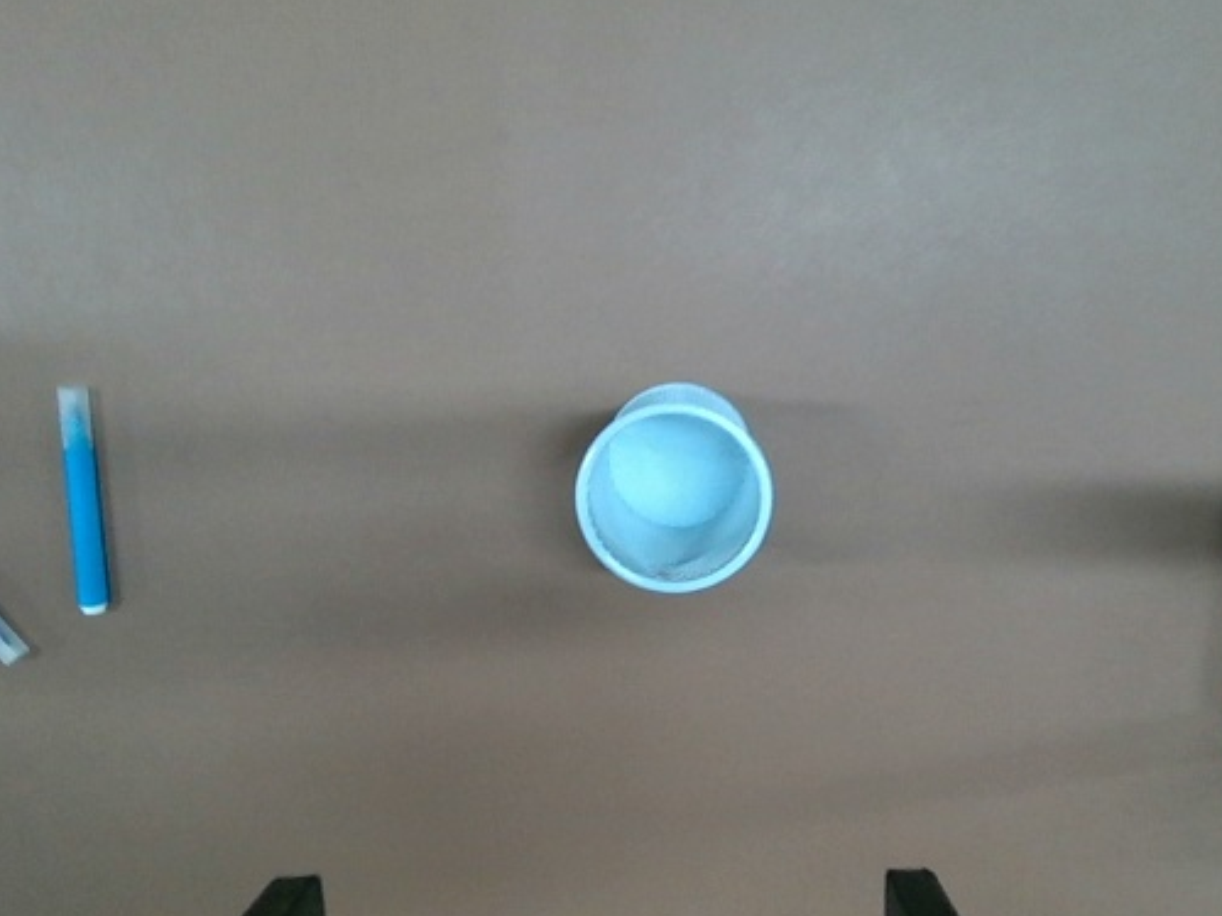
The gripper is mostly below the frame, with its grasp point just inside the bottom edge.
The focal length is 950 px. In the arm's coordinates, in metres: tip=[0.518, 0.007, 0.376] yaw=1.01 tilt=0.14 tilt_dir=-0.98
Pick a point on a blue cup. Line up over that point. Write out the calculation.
Blue cup: pixel (672, 478)
Spot straight below the gripper: (682, 485)
Gap right in the picture ≈ -0.006 m
Gap up in the picture ≈ 0.003 m
Picture right, in the arm's axes = (cos(yaw), sin(yaw)) = (cos(1.01), sin(1.01)) = (0.532, 0.847)
Picture up, in the arm's axes = (-sin(yaw), cos(yaw)) = (-0.847, 0.532)
Move = gap right · picture right + gap up · picture up = -0.006 · (0.532, 0.847) + 0.003 · (-0.847, 0.532) = (-0.006, -0.003) m
Target = tip + move = (0.518, 0.007) + (-0.006, -0.003) = (0.512, 0.004) m
Distance to move = √((-0.006)² + (-0.003)²) = 0.007 m
Already lined up (within 0.02 m)? 0.007 < 0.02, so yes
